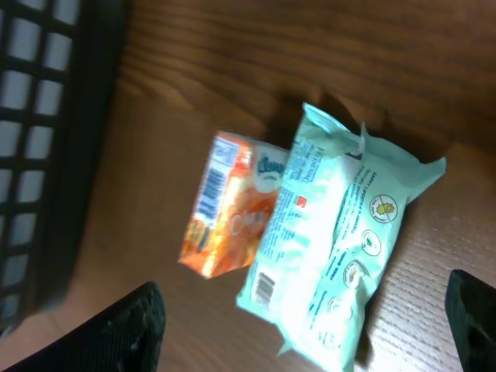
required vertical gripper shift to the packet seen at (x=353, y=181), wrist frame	0.6 cm up
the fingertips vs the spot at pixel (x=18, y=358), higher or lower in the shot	higher
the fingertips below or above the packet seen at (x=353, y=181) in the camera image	below
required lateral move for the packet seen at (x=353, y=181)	right
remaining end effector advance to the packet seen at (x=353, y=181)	7.4 cm
